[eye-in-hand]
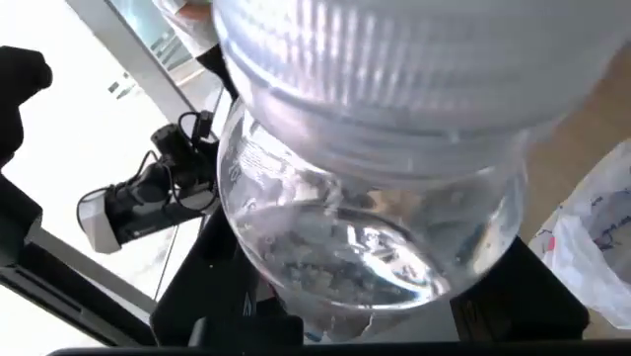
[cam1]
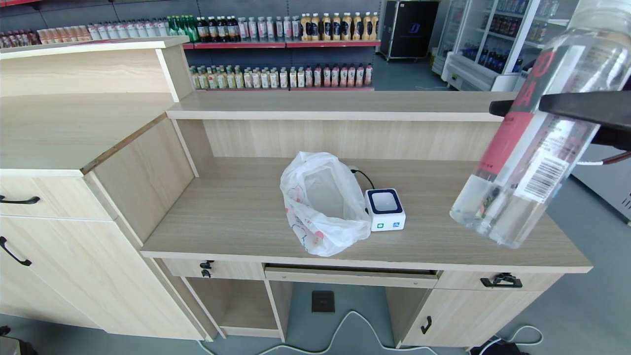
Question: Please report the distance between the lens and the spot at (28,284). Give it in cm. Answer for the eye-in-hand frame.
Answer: 33.1 centimeters

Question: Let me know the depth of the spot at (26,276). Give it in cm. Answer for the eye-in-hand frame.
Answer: 32.5 centimeters

